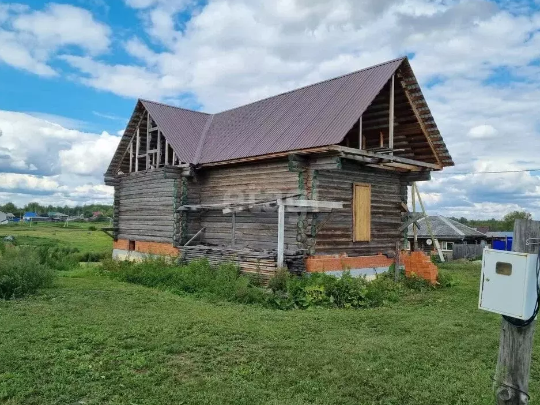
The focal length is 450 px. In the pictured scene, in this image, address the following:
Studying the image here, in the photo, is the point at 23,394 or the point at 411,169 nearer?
the point at 23,394

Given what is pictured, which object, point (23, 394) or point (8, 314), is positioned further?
point (8, 314)

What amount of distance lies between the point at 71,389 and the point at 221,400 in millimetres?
1928

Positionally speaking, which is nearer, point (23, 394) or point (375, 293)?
point (23, 394)

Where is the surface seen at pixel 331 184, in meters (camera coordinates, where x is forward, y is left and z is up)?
(15.05, -2.07, 0.61)

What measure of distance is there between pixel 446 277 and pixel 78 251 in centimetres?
2305

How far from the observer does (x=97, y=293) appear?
43.1ft

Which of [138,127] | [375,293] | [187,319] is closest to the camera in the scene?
[187,319]

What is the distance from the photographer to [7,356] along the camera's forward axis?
6.91 m

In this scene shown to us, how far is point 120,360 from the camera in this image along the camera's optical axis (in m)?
6.83

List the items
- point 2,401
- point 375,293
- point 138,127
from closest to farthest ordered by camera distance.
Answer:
point 2,401, point 375,293, point 138,127

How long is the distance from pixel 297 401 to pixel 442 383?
212 cm

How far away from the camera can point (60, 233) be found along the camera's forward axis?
5830 centimetres

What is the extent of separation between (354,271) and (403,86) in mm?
6547

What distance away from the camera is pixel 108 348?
7404 mm

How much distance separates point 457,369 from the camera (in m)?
6.72

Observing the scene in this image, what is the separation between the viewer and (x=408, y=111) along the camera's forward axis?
52.4 feet

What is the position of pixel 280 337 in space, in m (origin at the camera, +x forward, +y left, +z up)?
(8.40, -0.21, -2.52)

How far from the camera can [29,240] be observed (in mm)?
41899

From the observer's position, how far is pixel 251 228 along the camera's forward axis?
1659 cm

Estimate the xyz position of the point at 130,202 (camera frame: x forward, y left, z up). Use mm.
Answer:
(22079, 6852, 15)

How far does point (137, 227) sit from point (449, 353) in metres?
16.6

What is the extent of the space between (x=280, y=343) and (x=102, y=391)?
3232mm
